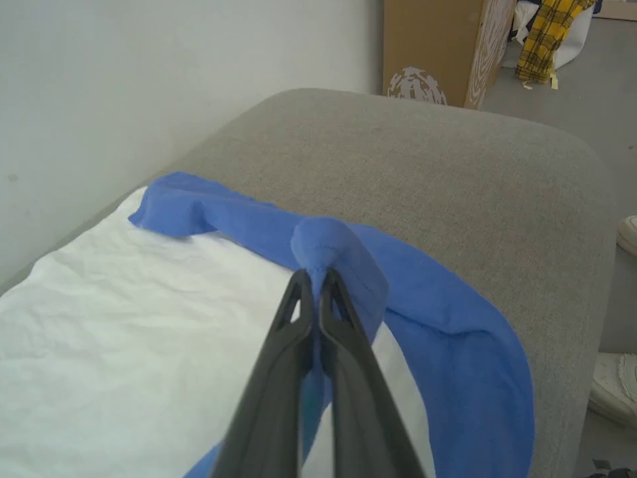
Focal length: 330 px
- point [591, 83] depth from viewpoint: 116.0 cm
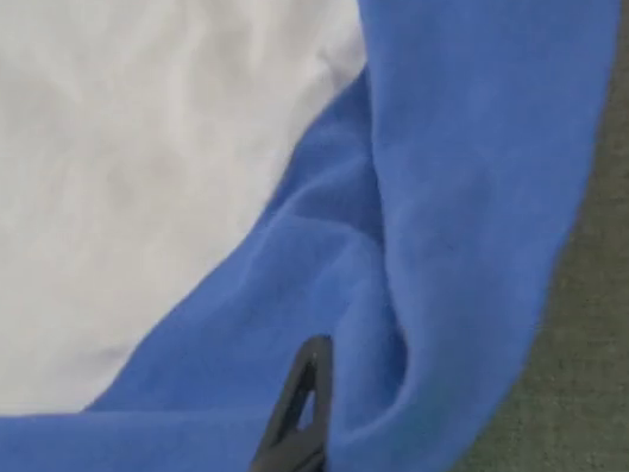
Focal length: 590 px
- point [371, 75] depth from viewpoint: 13.0 cm
